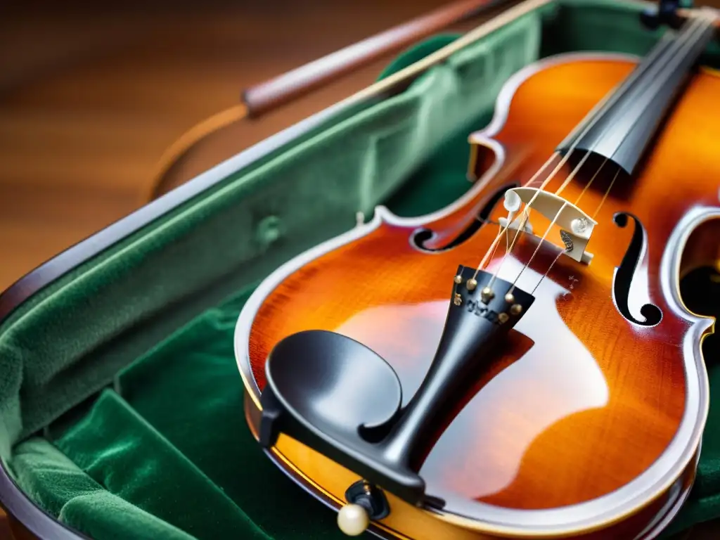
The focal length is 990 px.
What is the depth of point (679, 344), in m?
0.409
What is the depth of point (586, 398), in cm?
38.1
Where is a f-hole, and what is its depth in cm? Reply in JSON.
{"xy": [630, 273], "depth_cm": 44.2}
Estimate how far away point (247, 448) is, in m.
0.461
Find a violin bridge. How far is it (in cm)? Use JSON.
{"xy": [556, 212], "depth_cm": 42.8}
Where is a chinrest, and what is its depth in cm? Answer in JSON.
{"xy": [337, 403], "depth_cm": 35.9}
